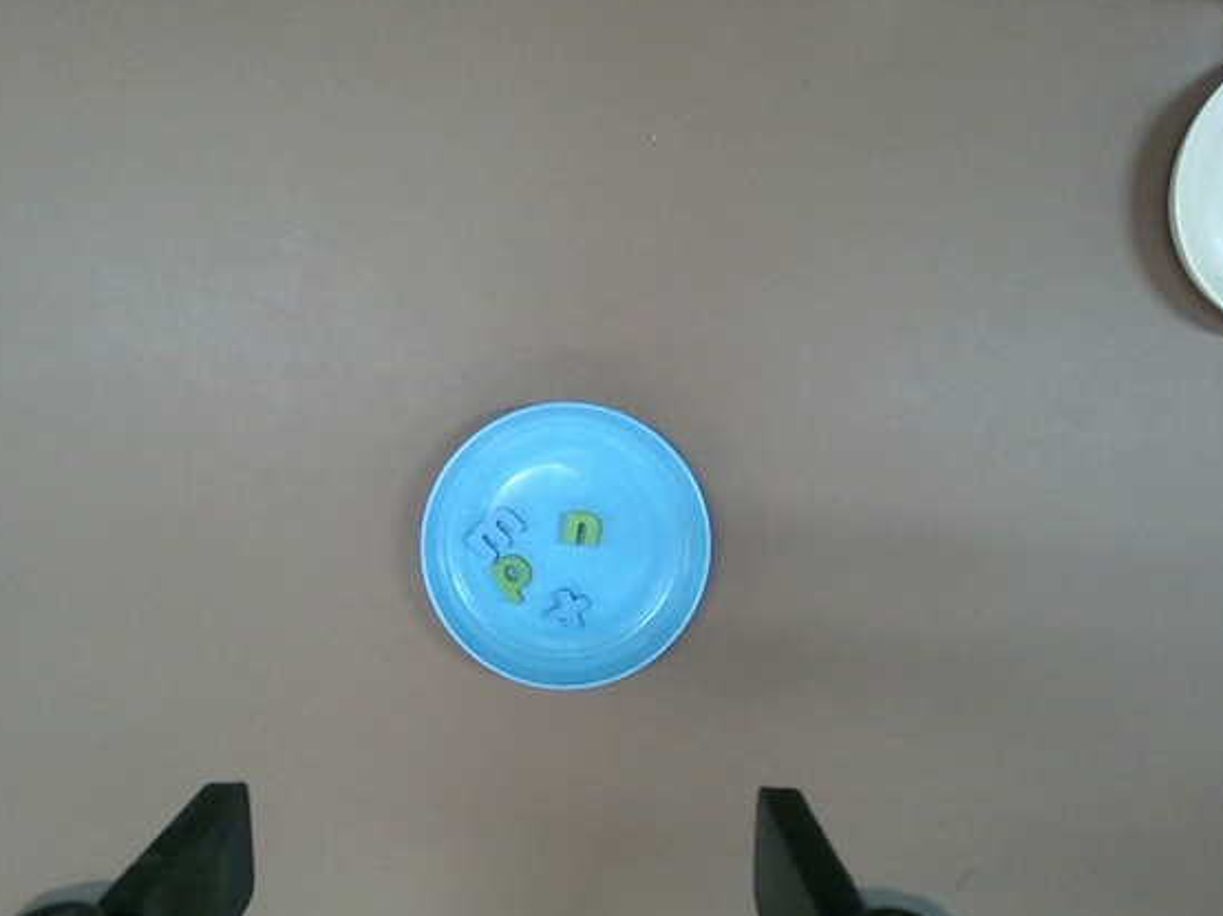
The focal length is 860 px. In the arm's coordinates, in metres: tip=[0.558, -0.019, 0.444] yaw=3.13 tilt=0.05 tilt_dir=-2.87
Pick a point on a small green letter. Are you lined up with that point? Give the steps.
Small green letter: at (513, 570)
Going straight down, the gripper lands at: (515, 554)
Gap right in the image: about -0.002 m
Gap up in the image: about -0.011 m
Image right, in the arm's axes = (cos(yaw), sin(yaw)) = (cos(3.13), sin(3.13)) = (-1.000, 0.012)
Image up, in the arm's axes = (-sin(yaw), cos(yaw)) = (-0.012, -1.000)
Move = gap right * image right + gap up * image up = -0.002 * (-1.000, 0.012) + (-0.011) * (-0.012, -1.000) = (0.002, 0.011) m
New position = tip + move = (0.558, -0.019) + (0.002, 0.011) = (0.560, -0.008) m
Length of the move = sqrt(0.002^2 + 0.011^2) = 0.011 m
Lined up (within 0.02 m)? 0.011 < 0.02, so yes
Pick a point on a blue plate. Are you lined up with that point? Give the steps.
Blue plate: at (566, 530)
Going straight down, the gripper lands at: (515, 554)
Gap right in the image: about 0.037 m
Gap up in the image: about 0.016 m
Image right, in the arm's axes = (cos(yaw), sin(yaw)) = (cos(3.13), sin(3.13)) = (-1.000, 0.012)
Image up, in the arm's axes = (-sin(yaw), cos(yaw)) = (-0.012, -1.000)
Move = gap right * image right + gap up * image up = 0.037 * (-1.000, 0.012) + 0.016 * (-0.012, -1.000) = (-0.037, -0.016) m
New position = tip + move = (0.558, -0.019) + (-0.037, -0.016) = (0.521, -0.035) m
Length of the move = sqrt((-0.037)^2 + (-0.016)^2) = 0.040 m
Lined up (within 0.02 m)? 0.040 >= 0.02, so no
